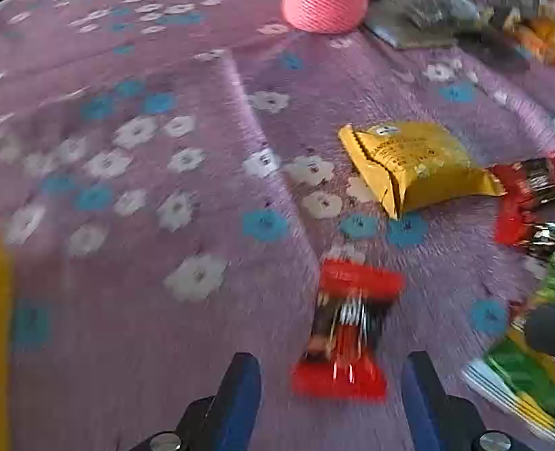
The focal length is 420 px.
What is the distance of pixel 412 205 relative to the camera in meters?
0.205

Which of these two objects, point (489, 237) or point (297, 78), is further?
point (297, 78)

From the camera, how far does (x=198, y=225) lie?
0.206 metres

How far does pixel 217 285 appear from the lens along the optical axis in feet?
0.610

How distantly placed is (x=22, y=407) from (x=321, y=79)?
270mm

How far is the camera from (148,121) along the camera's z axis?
25.1cm

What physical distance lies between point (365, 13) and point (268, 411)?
1.129 feet

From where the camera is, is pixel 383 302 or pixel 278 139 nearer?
pixel 383 302

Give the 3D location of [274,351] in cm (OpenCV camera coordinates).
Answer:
(-0.2, 5.2, 16.7)

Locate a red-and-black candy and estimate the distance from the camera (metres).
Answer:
[349, 333], 0.158 metres

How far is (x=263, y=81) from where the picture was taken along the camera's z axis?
0.276 meters

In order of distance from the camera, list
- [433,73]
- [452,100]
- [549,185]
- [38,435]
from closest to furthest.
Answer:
[38,435], [549,185], [452,100], [433,73]

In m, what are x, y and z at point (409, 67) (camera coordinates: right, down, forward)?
(0.104, -0.130, 0.312)

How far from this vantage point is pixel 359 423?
14.8 centimetres

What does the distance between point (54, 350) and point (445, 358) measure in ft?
0.572

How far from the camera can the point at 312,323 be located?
0.535 ft

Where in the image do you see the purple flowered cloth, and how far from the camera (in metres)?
[115,149], 0.240 metres

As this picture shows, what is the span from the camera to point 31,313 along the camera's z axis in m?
0.174

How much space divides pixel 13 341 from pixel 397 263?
0.190 metres
